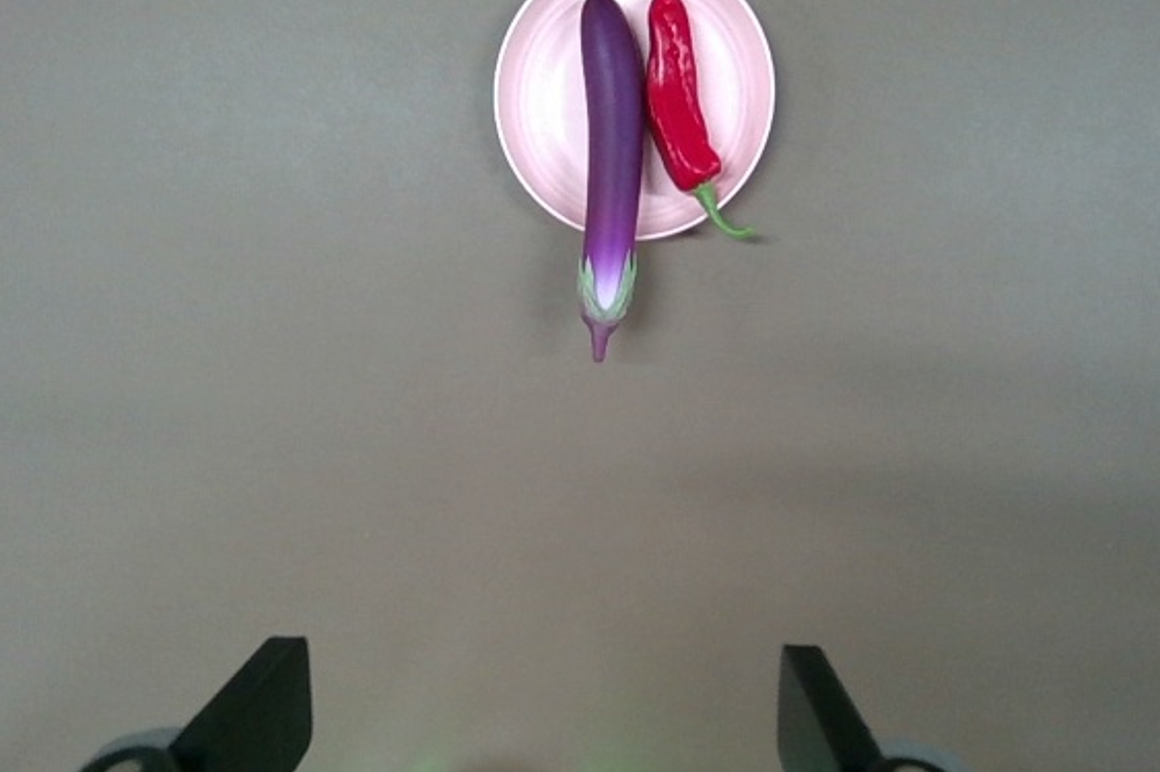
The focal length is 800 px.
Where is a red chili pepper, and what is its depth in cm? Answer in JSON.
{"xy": [693, 163], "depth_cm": 55.6}
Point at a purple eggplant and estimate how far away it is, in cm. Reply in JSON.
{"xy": [610, 52], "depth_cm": 53.6}
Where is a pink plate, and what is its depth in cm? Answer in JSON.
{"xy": [536, 83], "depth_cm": 58.0}
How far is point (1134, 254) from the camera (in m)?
0.594
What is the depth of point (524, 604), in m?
0.675
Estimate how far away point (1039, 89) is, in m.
0.574
